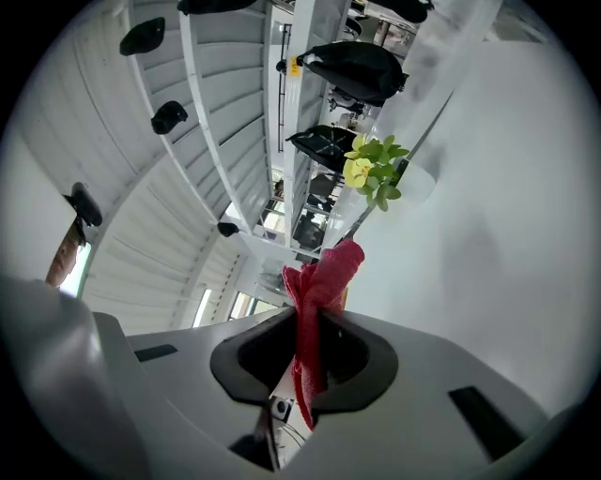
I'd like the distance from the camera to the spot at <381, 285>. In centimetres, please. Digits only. 27.4
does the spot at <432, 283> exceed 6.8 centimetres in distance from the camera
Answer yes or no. Yes
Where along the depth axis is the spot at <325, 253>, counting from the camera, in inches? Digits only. 4.5
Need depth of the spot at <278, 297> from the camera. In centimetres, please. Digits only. 397.1
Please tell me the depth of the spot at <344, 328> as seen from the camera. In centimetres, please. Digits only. 6.9
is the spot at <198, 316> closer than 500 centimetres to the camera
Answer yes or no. Yes
